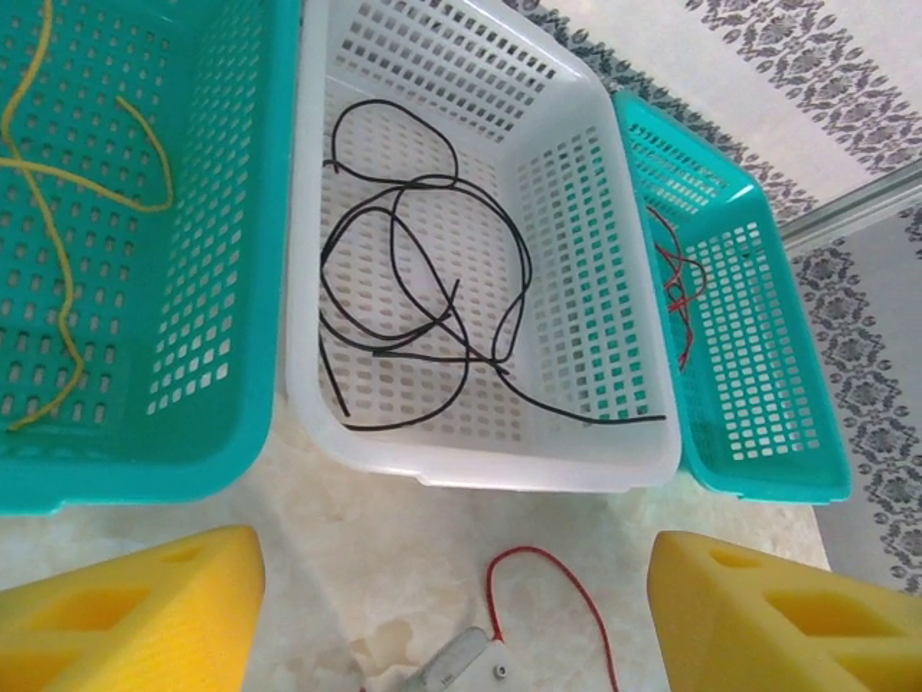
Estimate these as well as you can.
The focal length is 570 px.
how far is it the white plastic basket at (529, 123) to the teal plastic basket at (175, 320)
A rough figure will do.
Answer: about 349 millimeters
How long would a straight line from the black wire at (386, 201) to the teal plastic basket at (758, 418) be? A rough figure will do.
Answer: about 425 millimeters
